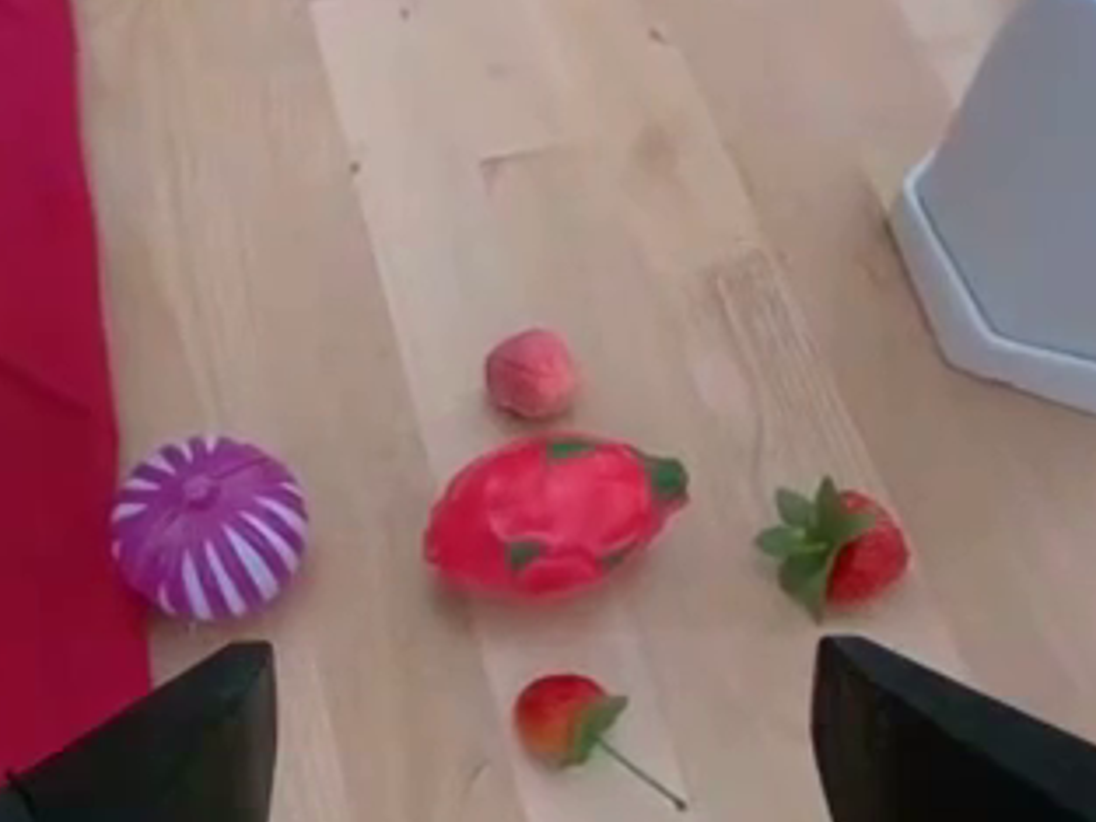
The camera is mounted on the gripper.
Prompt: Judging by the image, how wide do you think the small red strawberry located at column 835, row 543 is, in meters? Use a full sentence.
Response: A grasp on the small red strawberry located at column 835, row 543 requires a jaw opening of about 0.035m.

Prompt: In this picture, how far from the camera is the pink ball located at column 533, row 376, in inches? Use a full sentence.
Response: Seen from the camera, the pink ball located at column 533, row 376 lies at a depth of 14.1in.

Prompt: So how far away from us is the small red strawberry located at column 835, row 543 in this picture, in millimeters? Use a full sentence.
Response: The small red strawberry located at column 835, row 543 appears at a camera distance of 326mm.

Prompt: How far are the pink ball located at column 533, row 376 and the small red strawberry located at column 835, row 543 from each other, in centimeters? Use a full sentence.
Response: A string stretched from the pink ball located at column 533, row 376 to the small red strawberry located at column 835, row 543 would measure 10.4cm.

